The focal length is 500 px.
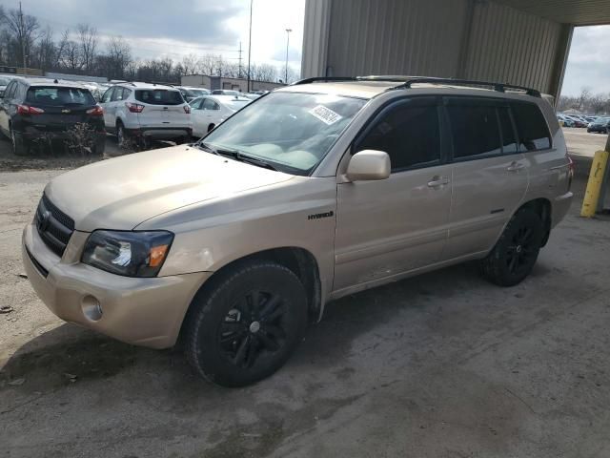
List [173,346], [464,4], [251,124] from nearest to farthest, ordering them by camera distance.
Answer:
[173,346], [251,124], [464,4]

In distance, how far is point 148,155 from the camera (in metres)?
3.81

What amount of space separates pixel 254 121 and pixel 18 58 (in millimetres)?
88569

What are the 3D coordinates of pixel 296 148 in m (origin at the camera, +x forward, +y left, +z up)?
(3.34, 0.05, 0.54)

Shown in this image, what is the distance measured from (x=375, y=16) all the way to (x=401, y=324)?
8.54m

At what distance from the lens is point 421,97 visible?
3705 mm

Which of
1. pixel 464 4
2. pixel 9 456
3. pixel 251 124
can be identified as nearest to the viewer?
pixel 9 456

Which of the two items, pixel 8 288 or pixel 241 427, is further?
pixel 8 288

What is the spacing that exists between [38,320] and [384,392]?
2.55 meters

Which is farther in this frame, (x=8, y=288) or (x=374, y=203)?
(x=8, y=288)

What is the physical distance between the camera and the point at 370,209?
329 centimetres

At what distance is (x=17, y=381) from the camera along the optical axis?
296cm

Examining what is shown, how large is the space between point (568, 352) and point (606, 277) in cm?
220

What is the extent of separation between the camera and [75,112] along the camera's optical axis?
10.5 metres

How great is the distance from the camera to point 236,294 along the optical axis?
9.07 ft

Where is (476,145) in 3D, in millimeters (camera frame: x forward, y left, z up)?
(4062, -1401, 683)

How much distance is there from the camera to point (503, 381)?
127 inches

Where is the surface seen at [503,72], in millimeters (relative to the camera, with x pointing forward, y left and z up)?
(15188, -6084, 4800)

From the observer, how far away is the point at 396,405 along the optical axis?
292cm

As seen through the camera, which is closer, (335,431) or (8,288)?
(335,431)

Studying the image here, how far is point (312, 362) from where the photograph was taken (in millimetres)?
3354

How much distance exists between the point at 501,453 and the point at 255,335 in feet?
4.84

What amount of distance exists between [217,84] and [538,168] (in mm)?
61149
